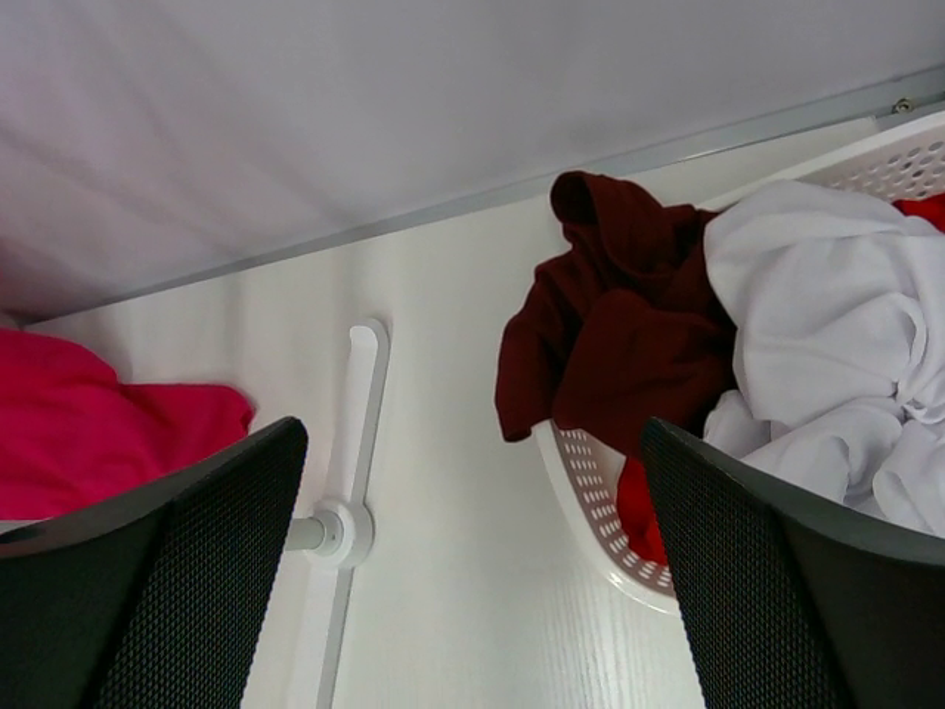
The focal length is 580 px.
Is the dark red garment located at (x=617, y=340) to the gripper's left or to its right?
right
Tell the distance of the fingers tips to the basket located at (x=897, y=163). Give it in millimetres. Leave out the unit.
383
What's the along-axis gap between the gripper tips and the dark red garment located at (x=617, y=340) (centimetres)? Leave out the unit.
13.3
